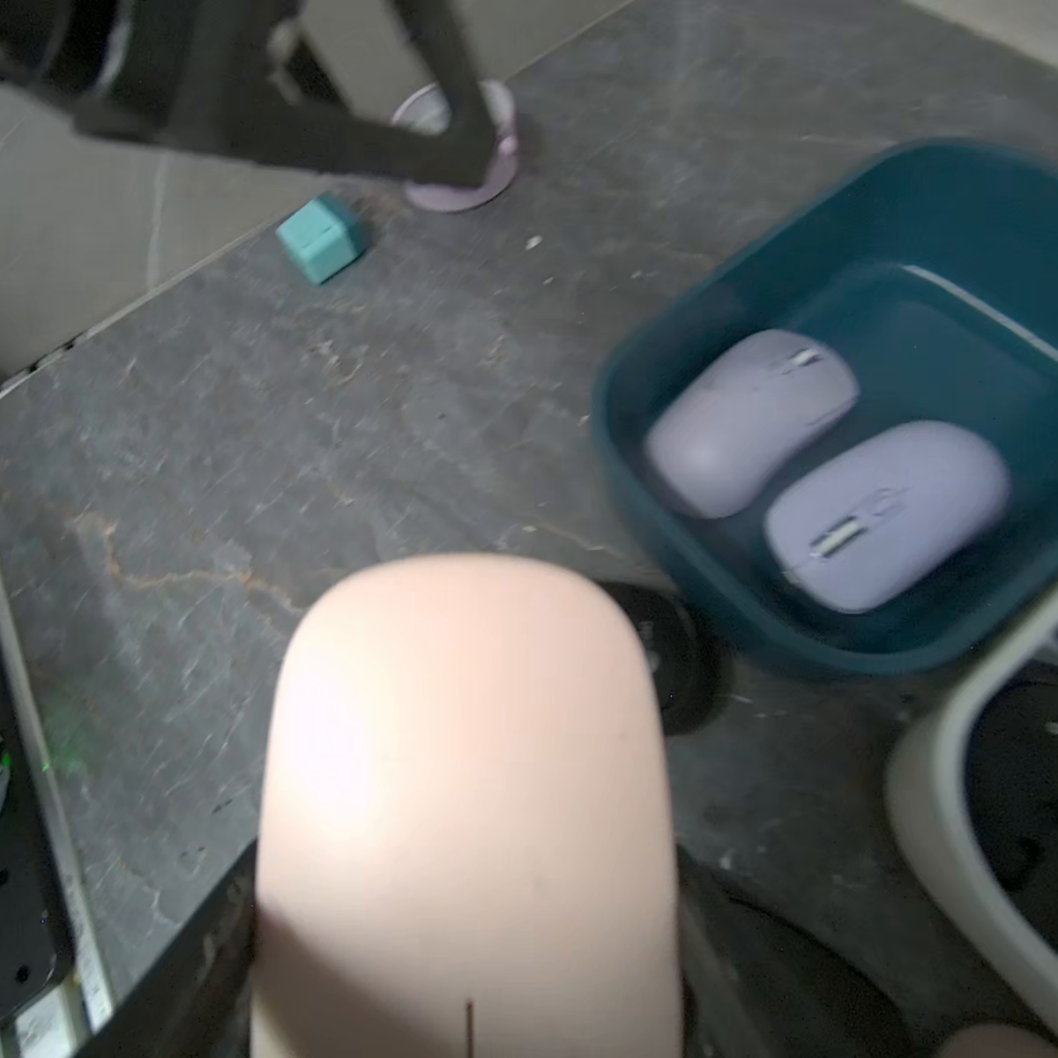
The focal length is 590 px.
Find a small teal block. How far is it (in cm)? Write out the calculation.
Location: (320, 236)
Opposite edges: (293, 258), (354, 215)
Span in the image = sqrt((354 - 293)^2 + (258 - 215)^2) = 75 px
True span: about 4.8 cm
Distance from the camera = focal length * true span / span in the image = 590 * 4.8 / 75 = 37.8 cm
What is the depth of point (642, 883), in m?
0.08
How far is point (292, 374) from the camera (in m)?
0.38
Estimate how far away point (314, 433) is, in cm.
35.4
